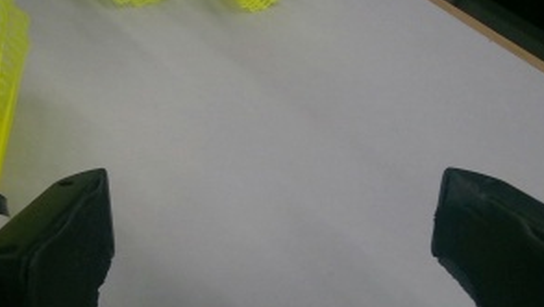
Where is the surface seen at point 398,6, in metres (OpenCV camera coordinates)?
(0.105, -0.123, 0.348)

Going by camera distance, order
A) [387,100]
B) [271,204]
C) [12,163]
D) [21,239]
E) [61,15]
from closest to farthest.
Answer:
1. [21,239]
2. [12,163]
3. [271,204]
4. [61,15]
5. [387,100]

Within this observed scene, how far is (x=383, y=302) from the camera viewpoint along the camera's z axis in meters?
0.148

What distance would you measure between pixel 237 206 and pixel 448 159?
13.0 centimetres

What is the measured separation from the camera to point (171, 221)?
0.137 metres

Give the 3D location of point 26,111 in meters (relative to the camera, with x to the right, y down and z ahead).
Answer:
(-0.093, -0.016, 0.145)

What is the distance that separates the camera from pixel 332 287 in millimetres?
144

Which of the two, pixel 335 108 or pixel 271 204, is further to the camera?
pixel 335 108

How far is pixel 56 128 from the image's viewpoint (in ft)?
0.475

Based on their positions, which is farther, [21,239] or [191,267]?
[191,267]

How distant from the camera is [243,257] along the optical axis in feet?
0.454

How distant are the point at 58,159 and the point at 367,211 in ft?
0.408

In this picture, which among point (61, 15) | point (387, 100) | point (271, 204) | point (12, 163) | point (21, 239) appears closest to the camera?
point (21, 239)

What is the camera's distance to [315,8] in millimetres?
290

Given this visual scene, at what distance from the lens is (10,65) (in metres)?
0.111

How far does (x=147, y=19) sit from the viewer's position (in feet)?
0.689

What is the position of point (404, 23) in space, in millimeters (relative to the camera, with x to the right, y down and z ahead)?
(103, -103, 328)

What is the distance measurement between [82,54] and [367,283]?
0.505 feet

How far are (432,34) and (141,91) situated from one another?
253 millimetres

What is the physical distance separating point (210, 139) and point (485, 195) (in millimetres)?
111

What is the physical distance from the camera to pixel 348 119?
215 mm

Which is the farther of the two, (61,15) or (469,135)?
(469,135)

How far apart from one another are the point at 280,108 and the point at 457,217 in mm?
122
